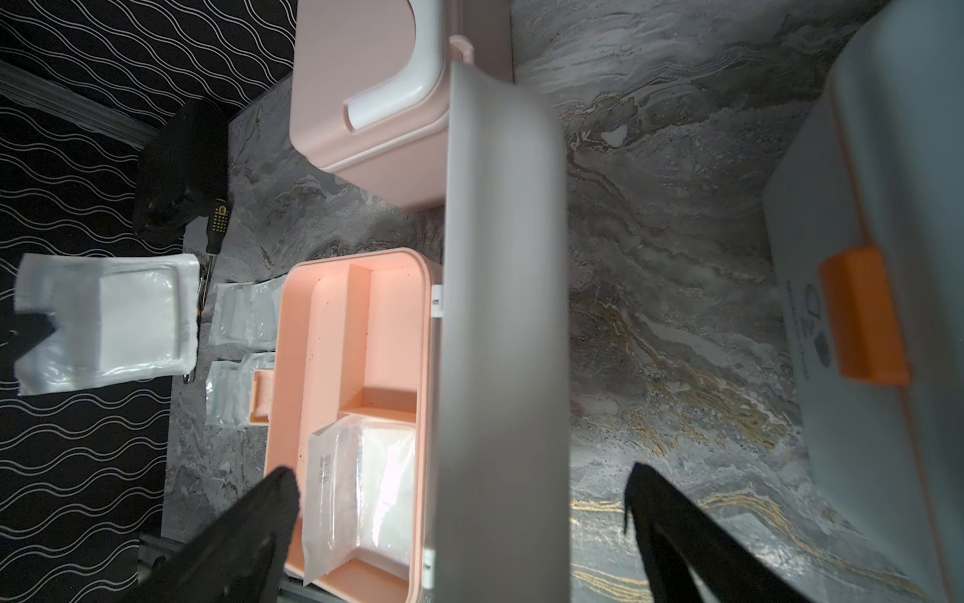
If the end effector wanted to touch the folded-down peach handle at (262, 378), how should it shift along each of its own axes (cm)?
20.5cm left, 13.1cm down, 20.1cm forward
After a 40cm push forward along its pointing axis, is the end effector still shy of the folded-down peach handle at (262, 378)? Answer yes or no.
no
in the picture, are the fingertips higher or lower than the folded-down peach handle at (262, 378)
lower
